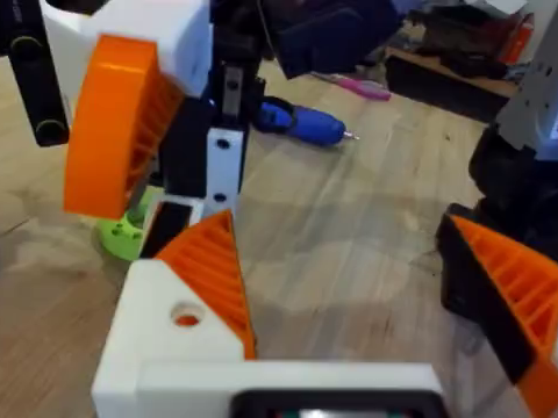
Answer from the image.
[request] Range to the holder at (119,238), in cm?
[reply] approx. 35.8 cm
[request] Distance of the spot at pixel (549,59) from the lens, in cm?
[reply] approx. 36.7 cm
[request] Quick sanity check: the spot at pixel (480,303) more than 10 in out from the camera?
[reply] no
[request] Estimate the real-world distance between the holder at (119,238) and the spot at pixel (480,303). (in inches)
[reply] approx. 11.7 in
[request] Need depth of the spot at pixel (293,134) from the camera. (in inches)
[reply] approx. 24.8 in
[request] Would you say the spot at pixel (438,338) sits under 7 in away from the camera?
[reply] no
